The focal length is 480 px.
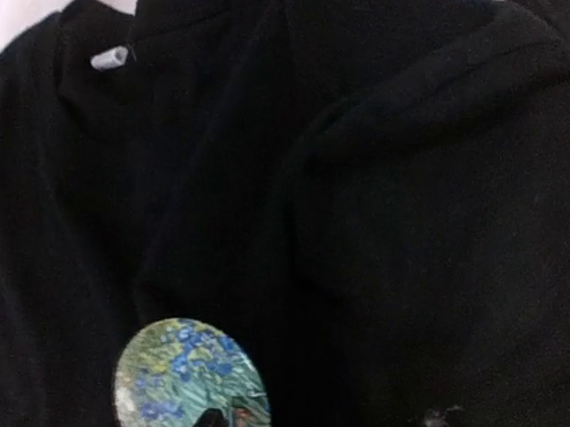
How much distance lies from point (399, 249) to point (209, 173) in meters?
0.073

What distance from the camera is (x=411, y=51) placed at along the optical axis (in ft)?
0.499

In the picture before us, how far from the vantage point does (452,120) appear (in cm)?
14.3

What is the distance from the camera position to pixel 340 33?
0.165 meters

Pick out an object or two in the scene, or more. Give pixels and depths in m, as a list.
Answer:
- round brooch (193,393): 0.104 m
- small grey tag (112,57): 0.216 m

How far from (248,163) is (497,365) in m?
0.107

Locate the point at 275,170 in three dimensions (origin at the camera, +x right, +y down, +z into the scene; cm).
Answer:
(-0.3, -1.5, 16.5)

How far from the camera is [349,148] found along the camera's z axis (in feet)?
0.512

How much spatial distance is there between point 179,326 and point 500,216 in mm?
96

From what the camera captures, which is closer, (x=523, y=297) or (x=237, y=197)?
(x=523, y=297)

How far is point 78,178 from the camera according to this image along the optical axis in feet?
0.693

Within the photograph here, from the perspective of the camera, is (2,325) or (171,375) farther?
(2,325)

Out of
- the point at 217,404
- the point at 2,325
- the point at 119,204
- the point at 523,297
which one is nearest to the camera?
the point at 217,404

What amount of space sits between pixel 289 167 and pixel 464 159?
2.33 inches

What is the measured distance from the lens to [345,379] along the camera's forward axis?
14.3 centimetres

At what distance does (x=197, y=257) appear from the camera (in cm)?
16.5

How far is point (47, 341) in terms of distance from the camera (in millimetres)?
208

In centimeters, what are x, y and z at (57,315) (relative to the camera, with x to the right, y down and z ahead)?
(-10.9, 4.9, 20.6)
